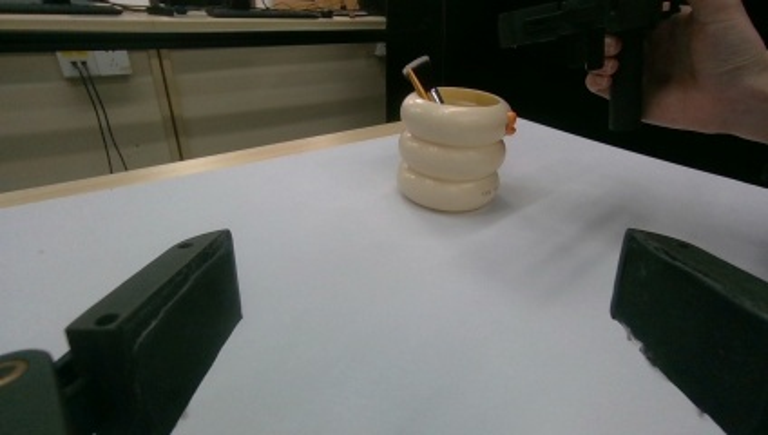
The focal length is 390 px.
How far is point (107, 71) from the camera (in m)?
1.214
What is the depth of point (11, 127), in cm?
112.7
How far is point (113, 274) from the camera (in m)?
0.270
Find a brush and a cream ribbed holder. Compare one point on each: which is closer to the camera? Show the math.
Brush: at (417, 69), depth ≈ 38.4 cm
Cream ribbed holder: at (451, 138), depth ≈ 33.4 cm
Depths: 33.4 < 38.4
Answer: cream ribbed holder
